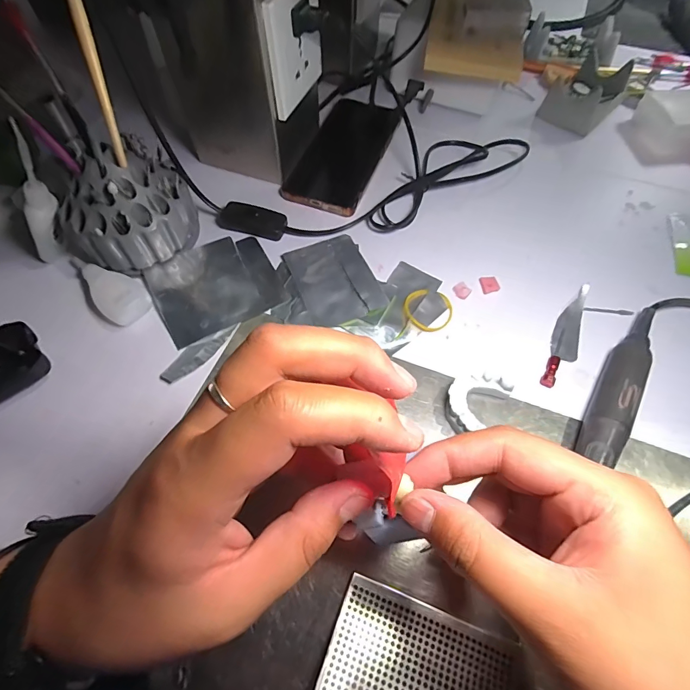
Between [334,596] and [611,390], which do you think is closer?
[334,596]

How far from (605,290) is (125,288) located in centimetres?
40.3

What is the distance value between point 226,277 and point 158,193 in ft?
0.276

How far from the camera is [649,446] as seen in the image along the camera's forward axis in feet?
0.951

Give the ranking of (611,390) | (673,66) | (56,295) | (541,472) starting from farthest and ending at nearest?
(673,66) → (56,295) → (611,390) → (541,472)

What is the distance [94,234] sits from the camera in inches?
12.41

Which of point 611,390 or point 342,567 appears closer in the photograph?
point 342,567

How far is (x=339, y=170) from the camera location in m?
0.507

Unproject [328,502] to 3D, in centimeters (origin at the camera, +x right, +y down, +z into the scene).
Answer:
(-0.6, 6.2, 15.8)

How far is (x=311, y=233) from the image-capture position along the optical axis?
384 millimetres

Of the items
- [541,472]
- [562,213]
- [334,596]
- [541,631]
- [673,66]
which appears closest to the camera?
[541,631]

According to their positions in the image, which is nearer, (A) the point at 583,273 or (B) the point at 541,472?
(B) the point at 541,472

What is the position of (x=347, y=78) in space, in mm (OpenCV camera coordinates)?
(3, -333, 502)

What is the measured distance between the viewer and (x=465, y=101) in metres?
0.481

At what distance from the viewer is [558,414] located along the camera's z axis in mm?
297

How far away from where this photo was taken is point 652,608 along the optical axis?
0.128 metres

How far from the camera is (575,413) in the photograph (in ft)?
0.973

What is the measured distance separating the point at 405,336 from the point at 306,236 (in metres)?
0.140

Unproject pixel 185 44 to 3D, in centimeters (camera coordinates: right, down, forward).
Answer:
(-11.4, -21.4, 28.7)

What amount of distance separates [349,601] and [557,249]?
341 millimetres

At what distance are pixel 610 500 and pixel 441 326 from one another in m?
0.203

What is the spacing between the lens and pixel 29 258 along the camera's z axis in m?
0.366

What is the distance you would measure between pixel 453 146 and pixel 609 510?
1.344ft
